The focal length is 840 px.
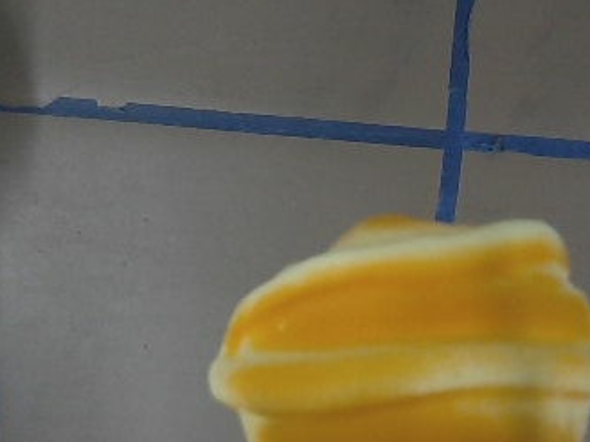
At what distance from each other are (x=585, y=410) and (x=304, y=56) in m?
0.319

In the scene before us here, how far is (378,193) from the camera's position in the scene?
44.3 centimetres

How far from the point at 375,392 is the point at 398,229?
3.4 centimetres

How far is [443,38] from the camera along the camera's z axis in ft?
1.421

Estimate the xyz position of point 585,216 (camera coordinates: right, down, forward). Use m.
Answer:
(0.154, -0.003, 0.438)

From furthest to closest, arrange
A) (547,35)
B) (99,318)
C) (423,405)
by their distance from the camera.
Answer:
(99,318) → (547,35) → (423,405)

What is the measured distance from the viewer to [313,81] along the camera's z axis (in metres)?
0.439

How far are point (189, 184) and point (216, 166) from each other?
0.057ft

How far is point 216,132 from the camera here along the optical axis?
0.444 metres

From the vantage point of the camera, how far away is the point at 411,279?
0.477 feet

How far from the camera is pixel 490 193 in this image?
1.442 feet

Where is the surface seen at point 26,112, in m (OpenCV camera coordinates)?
(-0.139, -0.056, 0.448)

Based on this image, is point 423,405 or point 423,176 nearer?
point 423,405

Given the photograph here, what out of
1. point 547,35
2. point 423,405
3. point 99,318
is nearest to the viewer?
point 423,405

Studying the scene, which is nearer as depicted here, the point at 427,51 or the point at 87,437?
the point at 427,51

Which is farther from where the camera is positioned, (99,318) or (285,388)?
(99,318)

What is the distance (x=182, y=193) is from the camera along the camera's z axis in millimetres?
448

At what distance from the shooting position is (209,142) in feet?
1.460

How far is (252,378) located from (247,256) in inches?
12.02

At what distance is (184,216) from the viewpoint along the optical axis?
0.450 m

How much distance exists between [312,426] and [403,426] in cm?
1.6

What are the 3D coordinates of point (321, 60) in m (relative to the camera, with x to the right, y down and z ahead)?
(0.014, -0.082, 0.438)

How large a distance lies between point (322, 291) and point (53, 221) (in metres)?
0.333
